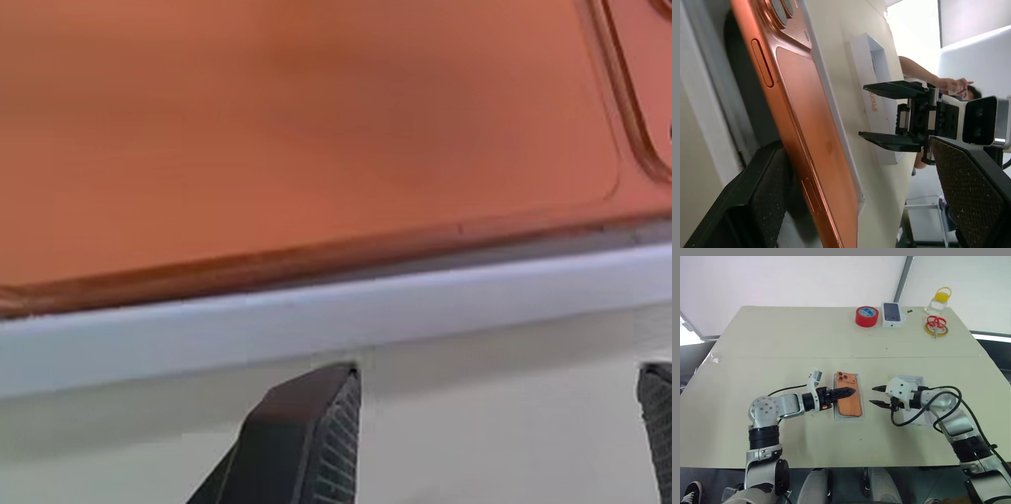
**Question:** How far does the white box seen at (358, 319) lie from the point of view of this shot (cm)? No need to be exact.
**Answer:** 13cm

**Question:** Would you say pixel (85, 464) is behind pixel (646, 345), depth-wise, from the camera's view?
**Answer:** no

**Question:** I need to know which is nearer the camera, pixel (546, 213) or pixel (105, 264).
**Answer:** pixel (105, 264)

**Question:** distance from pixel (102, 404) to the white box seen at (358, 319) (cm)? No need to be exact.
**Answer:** 4cm

